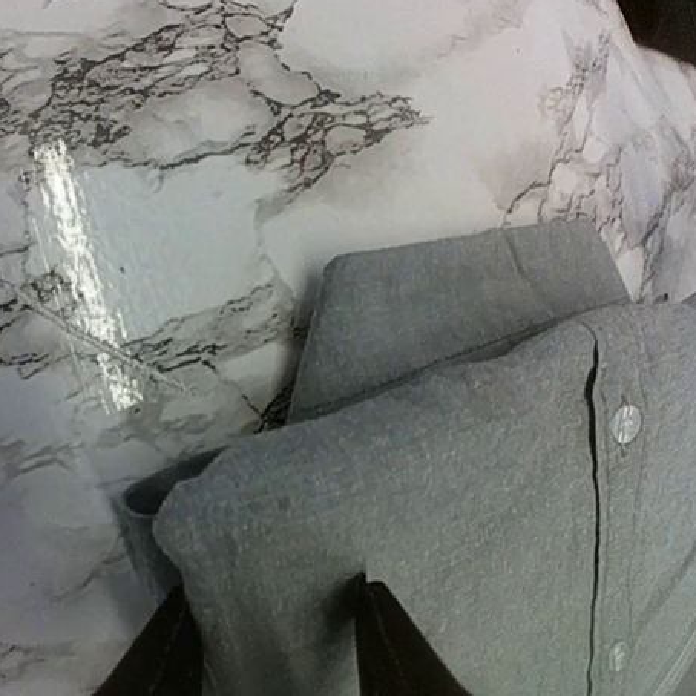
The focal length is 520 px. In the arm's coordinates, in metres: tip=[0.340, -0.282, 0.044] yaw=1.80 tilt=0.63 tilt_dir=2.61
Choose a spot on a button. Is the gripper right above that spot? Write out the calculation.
Button: at (627, 420)
Spot straight below the gripper: (279, 607)
Offset right in the picture: about 0.119 m
Offset up in the picture: about 0.026 m
Picture right, in the arm's axes = (cos(yaw), sin(yaw)) = (cos(1.80), sin(1.80)) = (-0.227, 0.974)
Picture up, in the arm's axes = (-sin(yaw), cos(yaw)) = (-0.974, -0.227)
Move = offset right * picture right + offset up * picture up = 0.119 * (-0.227, 0.974) + 0.026 * (-0.974, -0.227) = (-0.052, 0.110) m
Target = tip + move = (0.340, -0.282) + (-0.052, 0.110) = (0.288, -0.172) m
Distance to move = sqrt((-0.052)^2 + 0.110^2) = 0.122 m
Lined up (within 0.02 m)? 0.122 >= 0.02, so no
